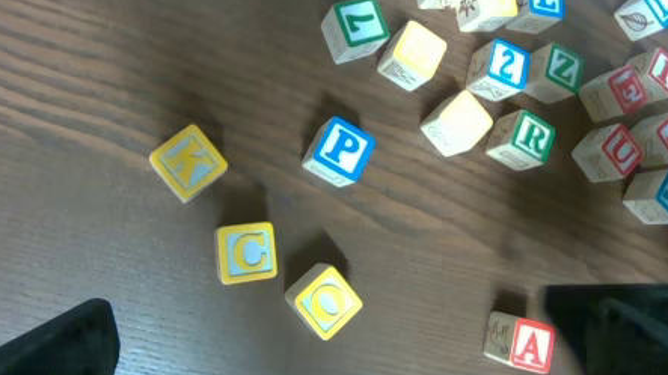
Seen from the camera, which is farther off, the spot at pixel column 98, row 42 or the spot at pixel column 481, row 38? The spot at pixel column 481, row 38.
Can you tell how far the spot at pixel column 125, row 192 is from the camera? 0.280 meters.
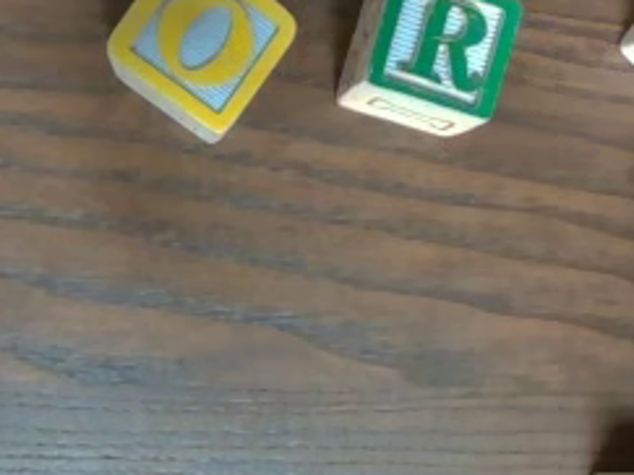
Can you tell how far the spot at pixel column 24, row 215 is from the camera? 0.200 meters.
